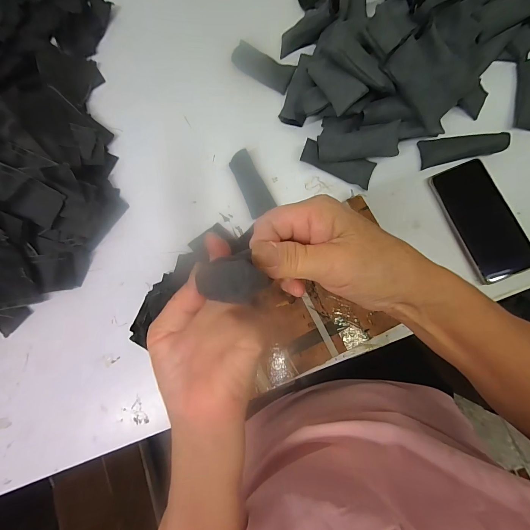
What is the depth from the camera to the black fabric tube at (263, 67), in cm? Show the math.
Opposite edges: (232, 52), (290, 81)
Physical span parallel to the image plane ≈ 10.0 cm
Span in pixels = √((290 - 232)² + (81 - 52)²) = 65 px
Focal length ≈ 280 px
Depth = focal length × physical span / span in pixels = 280 × 10.0 / 65 = 43.1 cm
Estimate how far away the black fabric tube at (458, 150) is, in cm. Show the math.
Opposite edges: (419, 155), (510, 140)
Physical span parallel to the image plane ≈ 12.5 cm
Span in pixels = √((510 - 419)² + (155 - 140)²) = 92 px
Depth = focal length × physical span / span in pixels = 280 × 12.5 / 92 = 38.0 cm
